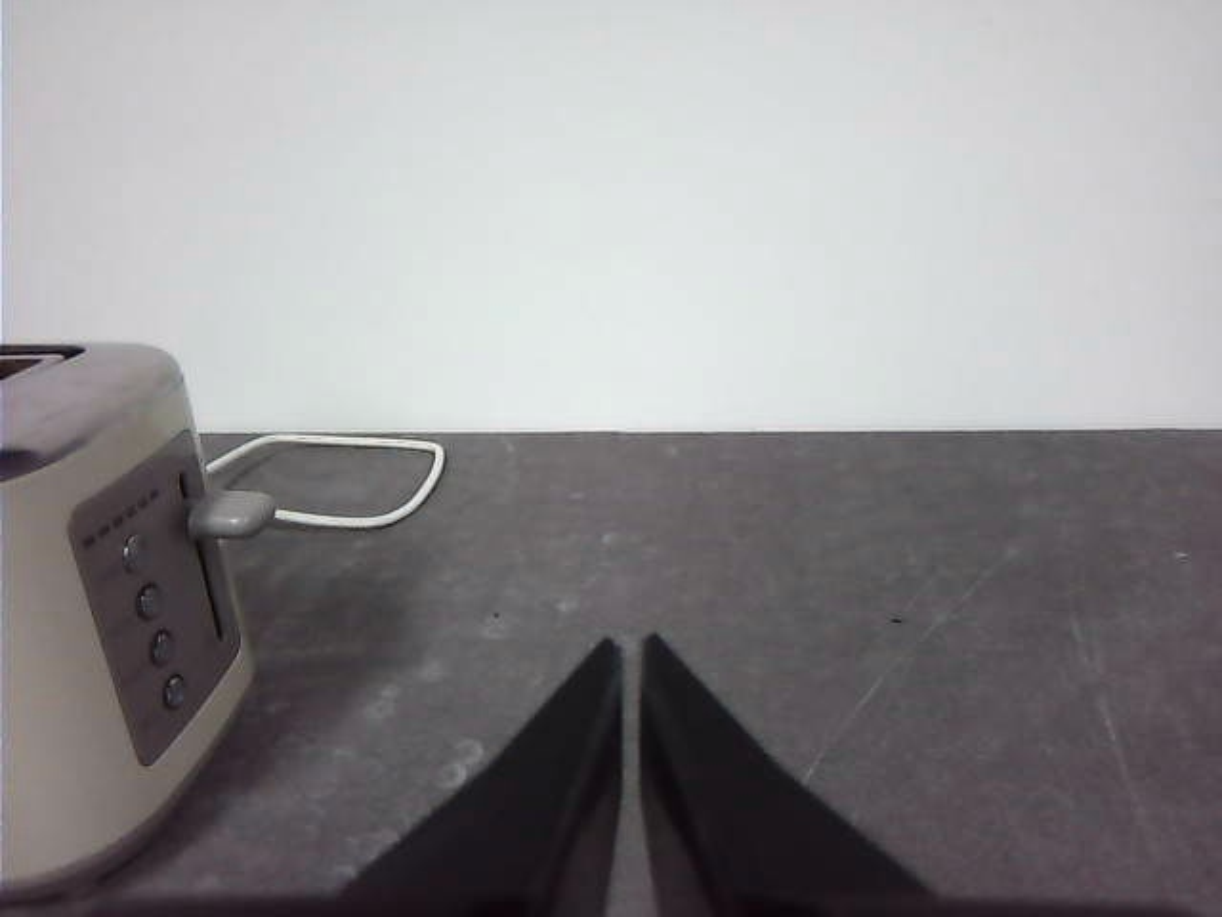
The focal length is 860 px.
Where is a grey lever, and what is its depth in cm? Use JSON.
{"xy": [226, 514], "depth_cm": 35.0}
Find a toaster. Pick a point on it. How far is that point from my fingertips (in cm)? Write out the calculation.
Where the fingertips would meet: at (633, 662), depth ≈ 12.3 cm
Toaster: at (125, 654), depth ≈ 31.7 cm
Ahead = object depth − fingertip depth = 31.7 − 12.3 = 19.4 cm
Right of the fingertips ≈ -18.4 cm
Down from the fingertips ≈ 4.3 cm
Total distance = √(ahead² + right² + down²) = √(19.4² + (-18.4)² + 4.3²) = 27.1 cm
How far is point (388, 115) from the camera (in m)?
0.66
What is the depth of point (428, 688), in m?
0.44
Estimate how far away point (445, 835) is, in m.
0.07
